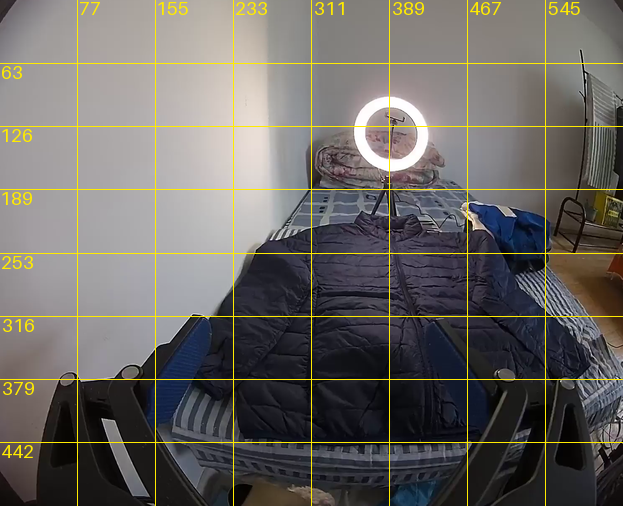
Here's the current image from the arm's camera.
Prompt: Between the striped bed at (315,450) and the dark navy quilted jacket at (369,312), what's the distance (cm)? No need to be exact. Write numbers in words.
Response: twenty-seven centimetres

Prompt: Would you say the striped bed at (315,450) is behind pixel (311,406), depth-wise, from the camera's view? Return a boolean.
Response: false

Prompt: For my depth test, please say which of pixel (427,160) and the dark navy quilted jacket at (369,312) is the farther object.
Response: pixel (427,160)

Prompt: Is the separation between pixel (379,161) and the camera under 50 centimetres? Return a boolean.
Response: false

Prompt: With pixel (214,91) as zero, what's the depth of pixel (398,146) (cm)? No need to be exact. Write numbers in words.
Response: eighty centimetres

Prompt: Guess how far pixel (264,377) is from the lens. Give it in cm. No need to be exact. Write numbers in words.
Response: thirty-seven centimetres

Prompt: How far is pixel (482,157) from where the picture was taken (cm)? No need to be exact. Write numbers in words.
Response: one hundred fifty-six centimetres

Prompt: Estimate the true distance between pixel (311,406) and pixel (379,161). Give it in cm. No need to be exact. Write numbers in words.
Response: seventy-four centimetres

